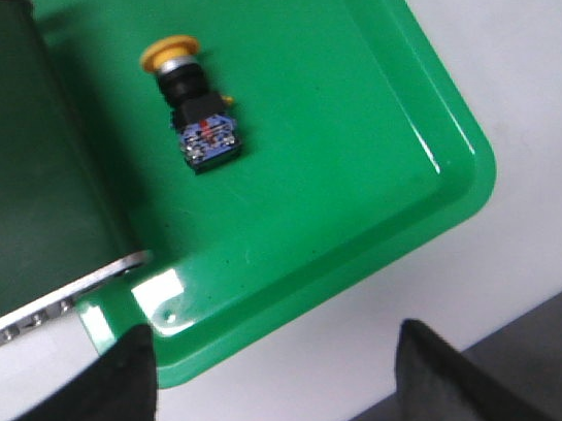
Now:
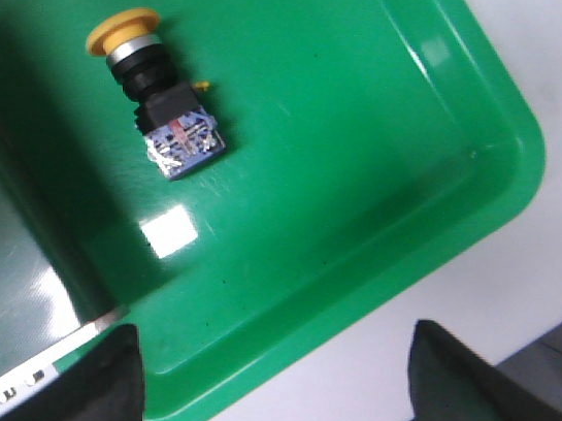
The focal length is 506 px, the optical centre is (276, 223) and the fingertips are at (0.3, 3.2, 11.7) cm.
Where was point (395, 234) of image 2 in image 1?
[374, 229]
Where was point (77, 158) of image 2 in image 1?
[120, 149]
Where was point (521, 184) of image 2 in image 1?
[476, 190]
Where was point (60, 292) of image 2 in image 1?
[98, 232]
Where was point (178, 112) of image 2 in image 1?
[207, 114]
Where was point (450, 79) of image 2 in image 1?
[424, 115]
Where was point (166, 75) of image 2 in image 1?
[200, 87]
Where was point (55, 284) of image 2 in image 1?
[95, 226]
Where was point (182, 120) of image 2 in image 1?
[209, 120]
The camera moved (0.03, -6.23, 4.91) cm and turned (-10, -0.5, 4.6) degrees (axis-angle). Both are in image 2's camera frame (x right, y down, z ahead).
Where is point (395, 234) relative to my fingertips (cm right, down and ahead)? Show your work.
Same point in image 1: (374, 229)
Lens distortion: small
Without the rotation = (374, 229) rotated by (10, 0.5, -4.6) degrees = (377, 132)
Disparity in y = 132 - 234 = -102 px
Pixels from centre = 132 - 223 = -91 px
Depth = (focal length * move down - pixels from centre * move ahead) / disparity = (506 * (-6.23) - (-91) * 4.91) / (-102) = (-3152.38 - (-446.81)) / (-102) = -2705.57 / (-102) = 26.5 cm
Right of the camera = (x - centre x) * depth / focal length = (395 - 276) * 26.5 / 506 = 6.2 cm
Down from the camera = (y - centre y) * depth / focal length = (234 - 223) * 26.5 / 506 = 0.6 cm
From the fingertips = (right, down, depth) - fingertips = (6.2, 0.6, 26.5) - (0.3, 3.2, 11.7) = (5.9, -2.6, 14.8) cm
Would the fingertips close on that exact spot? no
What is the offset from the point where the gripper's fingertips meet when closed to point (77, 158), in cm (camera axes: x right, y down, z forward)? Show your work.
Same point in image 1: (120, 149)
Lens distortion: small
Without the rotation = (120, 149) rotated by (10, 0.5, -4.6) degrees = (109, 69)
Disparity in y = 69 - 158 = -89 px
Pixels from centre = 69 - 223 = -154 px
Depth = (focal length * move down - pixels from centre * move ahead) / disparity = (506 * (-6.23) - (-154) * 4.91) / (-89) = (-3152.38 - (-756.14)) / (-89) = -2396.24 / (-89) = 26.9 cm
Right of the camera ≈ -10.4 cm
Down from the camera ≈ -3.4 cm
From the fingertips = (right, down, depth) - fingertips = (-10.4, -3.4, 26.9) - (0.3, 3.2, 11.7) = (-10.7, -6.6, 15.2) cm
Would the fingertips close on that exact spot? no
